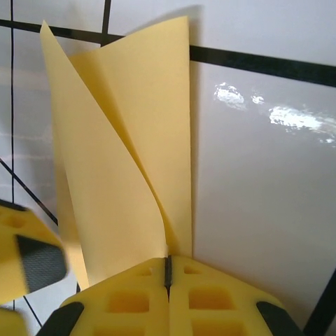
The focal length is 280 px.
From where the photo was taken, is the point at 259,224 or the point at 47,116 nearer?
the point at 259,224

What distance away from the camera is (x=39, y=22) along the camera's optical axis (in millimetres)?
141

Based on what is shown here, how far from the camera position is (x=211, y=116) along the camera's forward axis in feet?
0.255

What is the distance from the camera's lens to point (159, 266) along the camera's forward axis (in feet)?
0.266

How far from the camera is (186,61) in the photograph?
7.9cm

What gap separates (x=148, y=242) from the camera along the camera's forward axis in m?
0.097

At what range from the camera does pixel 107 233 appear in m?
0.109

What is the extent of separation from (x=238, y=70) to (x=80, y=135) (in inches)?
2.61

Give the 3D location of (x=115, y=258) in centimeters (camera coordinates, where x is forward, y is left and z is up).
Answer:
(10.9, 2.1, -3.6)

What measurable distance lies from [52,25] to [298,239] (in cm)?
14.0

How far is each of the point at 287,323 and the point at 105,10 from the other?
112mm

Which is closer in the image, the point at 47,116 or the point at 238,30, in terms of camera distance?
the point at 238,30

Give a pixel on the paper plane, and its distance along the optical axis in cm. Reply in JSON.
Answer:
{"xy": [128, 154], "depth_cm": 9.9}

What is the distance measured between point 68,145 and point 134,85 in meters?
0.040

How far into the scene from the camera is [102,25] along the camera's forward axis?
10.6 cm

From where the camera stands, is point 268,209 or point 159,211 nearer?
point 268,209

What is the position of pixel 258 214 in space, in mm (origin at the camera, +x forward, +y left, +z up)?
(72, -23, -12)

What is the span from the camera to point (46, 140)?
15.4cm
